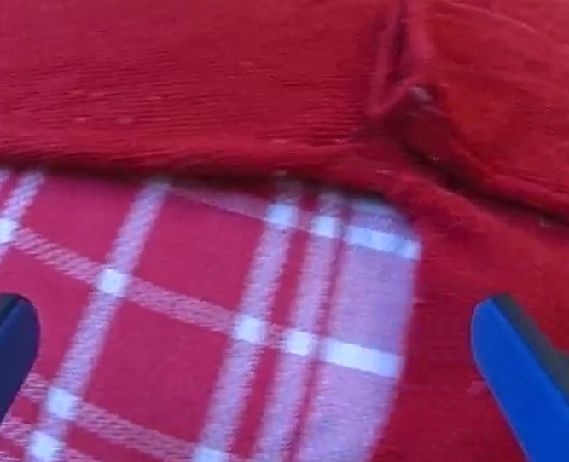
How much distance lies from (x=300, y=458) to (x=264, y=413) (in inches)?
0.60

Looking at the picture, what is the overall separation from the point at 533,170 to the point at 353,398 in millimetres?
105

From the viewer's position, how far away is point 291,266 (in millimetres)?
156

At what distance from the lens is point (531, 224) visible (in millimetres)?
164

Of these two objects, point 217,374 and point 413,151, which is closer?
point 217,374

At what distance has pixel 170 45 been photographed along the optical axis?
19.5 cm

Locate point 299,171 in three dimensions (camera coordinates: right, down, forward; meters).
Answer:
(0.005, -0.019, 0.167)

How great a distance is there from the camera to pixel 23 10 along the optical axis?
7.95 inches

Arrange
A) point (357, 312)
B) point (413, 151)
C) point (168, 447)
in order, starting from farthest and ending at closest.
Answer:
point (413, 151) > point (357, 312) > point (168, 447)

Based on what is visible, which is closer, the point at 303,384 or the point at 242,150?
the point at 303,384

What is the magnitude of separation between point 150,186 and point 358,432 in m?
0.10

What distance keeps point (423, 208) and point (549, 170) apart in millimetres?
62

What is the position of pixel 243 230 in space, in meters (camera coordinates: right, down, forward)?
(-0.013, 0.000, 0.162)

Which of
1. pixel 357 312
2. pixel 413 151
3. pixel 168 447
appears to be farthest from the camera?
pixel 413 151

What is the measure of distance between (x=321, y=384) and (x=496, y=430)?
4.9 centimetres

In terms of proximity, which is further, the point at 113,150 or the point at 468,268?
the point at 113,150

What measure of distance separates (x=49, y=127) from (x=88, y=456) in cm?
11.1

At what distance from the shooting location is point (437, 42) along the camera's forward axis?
19.8 cm

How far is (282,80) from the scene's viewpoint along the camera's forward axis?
188mm

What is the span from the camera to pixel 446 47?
0.655ft

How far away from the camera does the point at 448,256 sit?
5.74 inches

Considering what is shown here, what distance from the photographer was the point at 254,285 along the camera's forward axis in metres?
0.15

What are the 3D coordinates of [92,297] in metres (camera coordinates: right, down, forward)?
(-0.055, 0.020, 0.145)
